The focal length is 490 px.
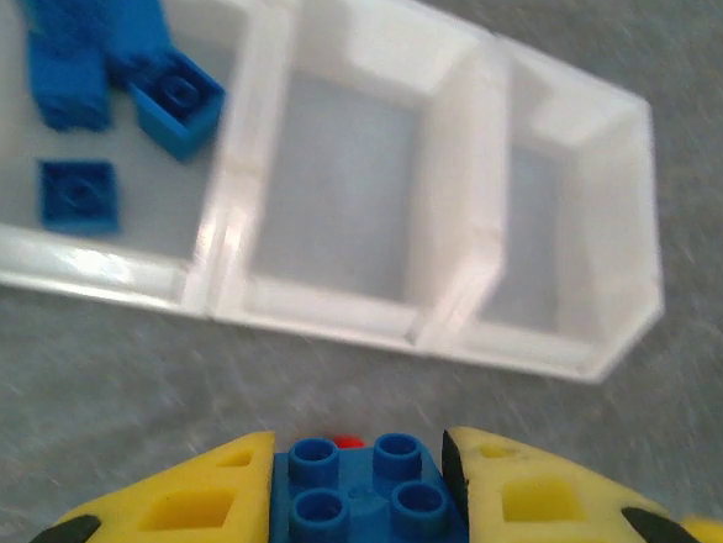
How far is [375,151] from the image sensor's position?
1.050ft

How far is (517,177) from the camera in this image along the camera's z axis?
0.357 m

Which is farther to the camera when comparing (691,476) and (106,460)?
(691,476)

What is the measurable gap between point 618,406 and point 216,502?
34.9 centimetres

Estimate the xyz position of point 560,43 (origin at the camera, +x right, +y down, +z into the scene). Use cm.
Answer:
(17.3, -19.7, 41.7)

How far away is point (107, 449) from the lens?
0.231 meters

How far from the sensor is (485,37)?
0.273 meters

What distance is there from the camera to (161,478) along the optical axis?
0.073 metres

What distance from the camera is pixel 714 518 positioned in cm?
35.1

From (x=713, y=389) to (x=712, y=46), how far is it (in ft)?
1.189

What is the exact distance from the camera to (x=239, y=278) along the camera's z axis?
8.70 inches

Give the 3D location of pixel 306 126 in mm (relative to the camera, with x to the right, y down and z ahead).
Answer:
(-34, -91, 306)

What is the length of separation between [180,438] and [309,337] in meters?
0.084

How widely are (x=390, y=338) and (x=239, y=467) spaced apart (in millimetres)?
186

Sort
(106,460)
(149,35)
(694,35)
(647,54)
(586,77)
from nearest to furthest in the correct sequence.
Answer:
(106,460)
(149,35)
(586,77)
(647,54)
(694,35)

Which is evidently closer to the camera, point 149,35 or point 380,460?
point 380,460

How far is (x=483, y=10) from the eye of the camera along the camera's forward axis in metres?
0.393

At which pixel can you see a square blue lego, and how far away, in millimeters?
(368, 501), 84 millimeters
